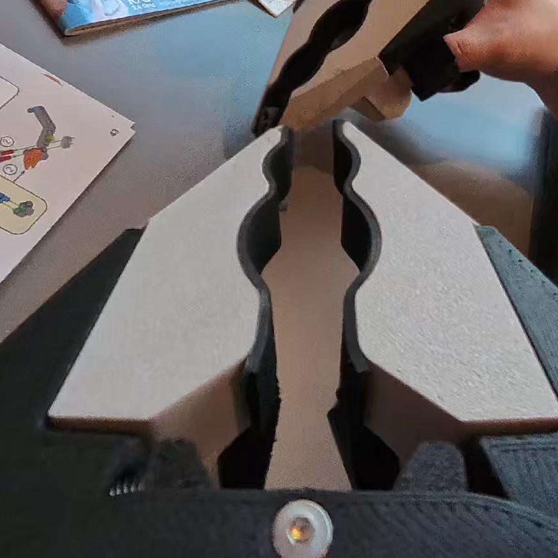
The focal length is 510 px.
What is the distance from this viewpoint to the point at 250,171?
109 mm

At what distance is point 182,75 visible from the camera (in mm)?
262

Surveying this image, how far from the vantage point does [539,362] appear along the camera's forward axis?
72 millimetres

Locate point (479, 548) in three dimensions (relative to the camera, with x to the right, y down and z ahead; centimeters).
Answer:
(1.9, 2.5, 5.4)

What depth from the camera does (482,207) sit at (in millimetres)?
319

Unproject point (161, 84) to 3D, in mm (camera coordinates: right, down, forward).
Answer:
(-61, -103, 255)

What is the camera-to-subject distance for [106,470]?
66mm

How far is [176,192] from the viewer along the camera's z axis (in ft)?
0.781

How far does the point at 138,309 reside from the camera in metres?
0.083

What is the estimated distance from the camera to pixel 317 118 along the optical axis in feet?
0.744

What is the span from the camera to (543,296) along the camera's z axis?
0.263ft
